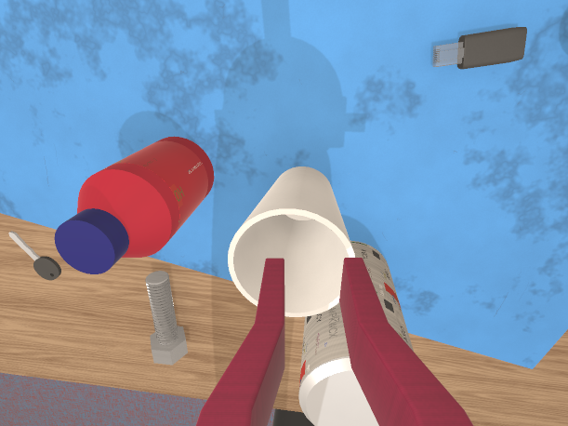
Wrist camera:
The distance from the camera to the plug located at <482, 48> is 0.196 meters.
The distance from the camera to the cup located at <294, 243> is 0.239 meters.
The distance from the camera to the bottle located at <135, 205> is 0.173 meters.
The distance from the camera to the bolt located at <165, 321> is 0.301 meters.
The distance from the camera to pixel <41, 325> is 0.357 meters.
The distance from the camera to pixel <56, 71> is 0.240 meters.
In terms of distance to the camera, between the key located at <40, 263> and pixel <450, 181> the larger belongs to the key located at <40, 263>.
